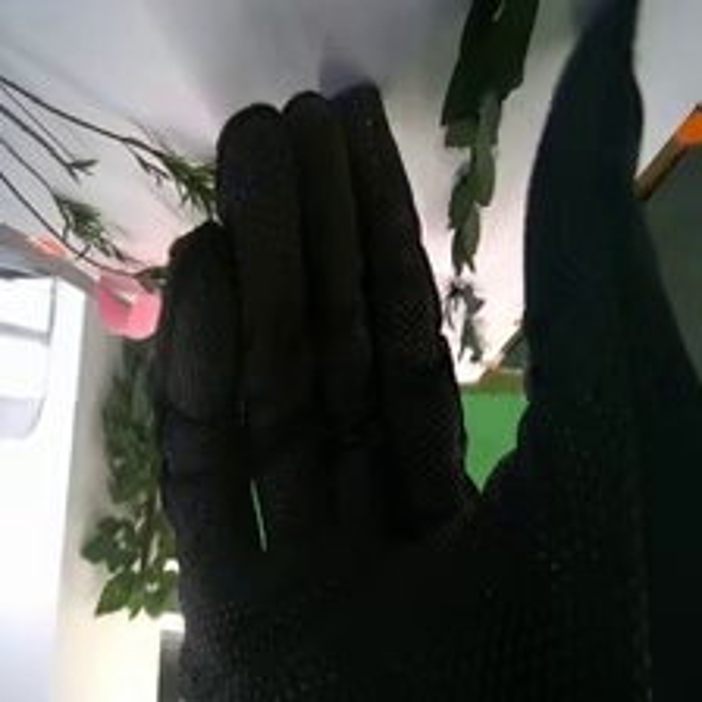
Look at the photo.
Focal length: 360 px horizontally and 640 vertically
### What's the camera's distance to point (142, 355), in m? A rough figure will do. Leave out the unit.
2.61

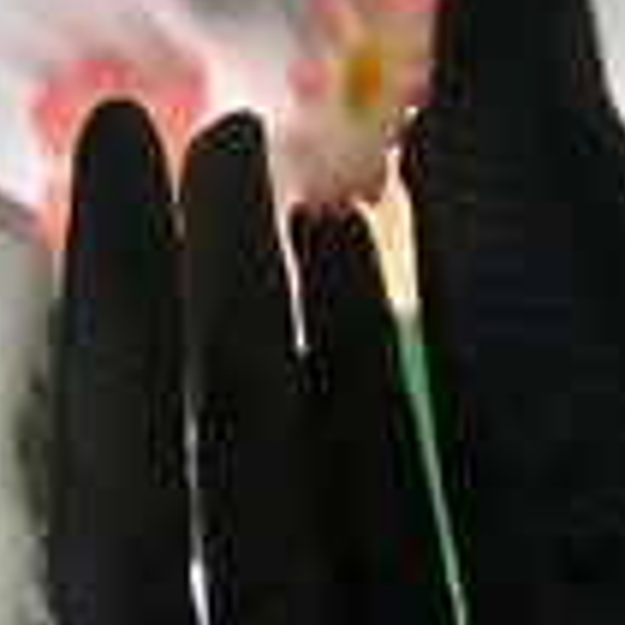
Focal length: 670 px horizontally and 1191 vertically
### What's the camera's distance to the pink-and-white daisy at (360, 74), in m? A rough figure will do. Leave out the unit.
0.14

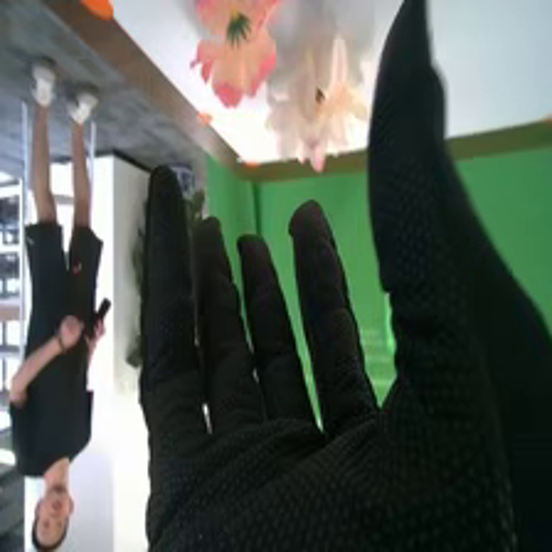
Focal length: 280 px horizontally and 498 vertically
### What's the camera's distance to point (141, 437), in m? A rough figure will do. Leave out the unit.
2.58

